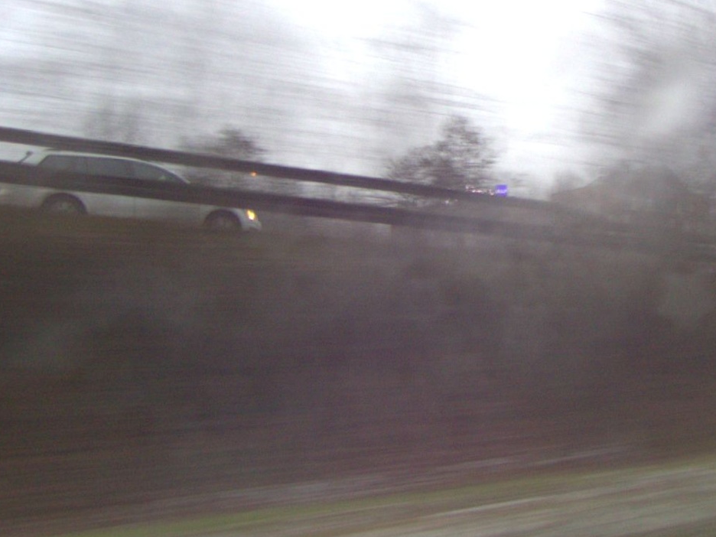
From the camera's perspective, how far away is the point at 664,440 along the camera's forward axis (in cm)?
874

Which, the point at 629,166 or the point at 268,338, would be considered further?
the point at 629,166

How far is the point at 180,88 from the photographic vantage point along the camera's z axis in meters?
8.12

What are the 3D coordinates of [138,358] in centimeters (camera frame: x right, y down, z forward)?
(-226, 89, 796)

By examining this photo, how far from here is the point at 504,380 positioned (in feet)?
32.0

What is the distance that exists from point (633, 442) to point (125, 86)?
6843 millimetres

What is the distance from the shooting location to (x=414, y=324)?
10.1 meters

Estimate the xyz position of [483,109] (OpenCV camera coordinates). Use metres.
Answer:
(1.71, -2.07, 10.16)

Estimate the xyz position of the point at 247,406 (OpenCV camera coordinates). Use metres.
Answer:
(-1.19, 1.44, 8.24)

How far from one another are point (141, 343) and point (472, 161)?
4.90 meters

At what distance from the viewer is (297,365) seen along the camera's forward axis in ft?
29.3

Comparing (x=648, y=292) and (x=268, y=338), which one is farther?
(x=648, y=292)

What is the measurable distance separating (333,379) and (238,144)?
280 centimetres

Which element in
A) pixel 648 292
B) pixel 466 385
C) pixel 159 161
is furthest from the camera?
pixel 648 292

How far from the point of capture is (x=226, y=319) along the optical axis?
894 centimetres

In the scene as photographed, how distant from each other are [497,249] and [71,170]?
586cm

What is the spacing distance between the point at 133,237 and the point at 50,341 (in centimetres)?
140

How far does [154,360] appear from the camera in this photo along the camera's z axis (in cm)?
795

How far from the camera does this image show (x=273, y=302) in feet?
29.2

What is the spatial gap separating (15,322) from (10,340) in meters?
0.35

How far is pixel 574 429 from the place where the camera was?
900 centimetres

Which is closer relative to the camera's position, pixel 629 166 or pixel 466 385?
pixel 466 385

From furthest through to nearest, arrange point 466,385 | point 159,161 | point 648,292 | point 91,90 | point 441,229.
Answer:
point 648,292
point 441,229
point 466,385
point 91,90
point 159,161
